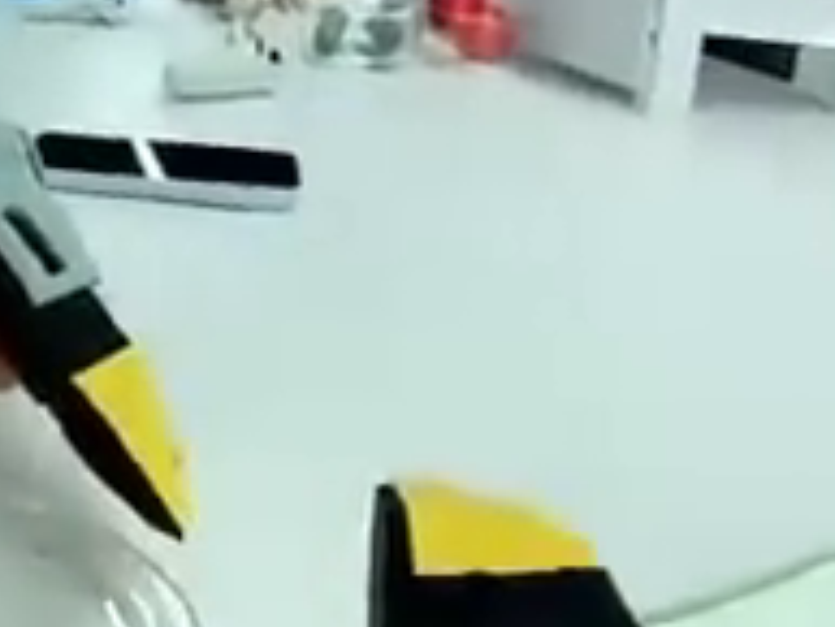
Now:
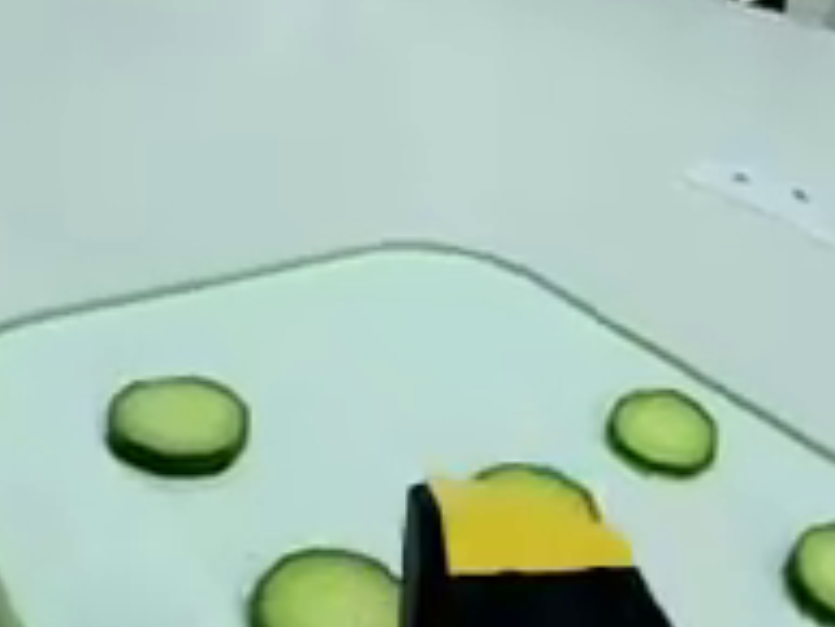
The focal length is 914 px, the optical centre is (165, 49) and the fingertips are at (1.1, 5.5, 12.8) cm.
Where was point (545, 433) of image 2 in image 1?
out of view
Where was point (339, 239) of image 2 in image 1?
[798, 542]
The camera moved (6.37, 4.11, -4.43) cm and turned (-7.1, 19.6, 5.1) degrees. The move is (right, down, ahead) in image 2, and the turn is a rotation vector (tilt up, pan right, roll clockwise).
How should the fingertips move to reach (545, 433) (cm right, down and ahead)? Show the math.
In image 1: out of view, so can't triangulate
Estimated depth ≈ 20.3 cm
Right of the camera ≈ 9.6 cm
Down from the camera ≈ 9.8 cm
Offset = (right, down, depth) - fingertips = (9.6, 9.8, 20.3) - (1.1, 5.5, 12.8) = (8.5, 4.3, 7.5) cm
Between the fingers? no
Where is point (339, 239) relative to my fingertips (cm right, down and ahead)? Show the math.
In image 1: (798, 542)
Lens distortion: too large to triangulate
Estimated depth ≈ 31.3 cm
Right of the camera ≈ 6.1 cm
Down from the camera ≈ 6.7 cm
Offset = (right, down, depth) - fingertips = (6.1, 6.7, 31.3) - (1.1, 5.5, 12.8) = (5.0, 1.2, 18.5) cm
Between the fingers? no
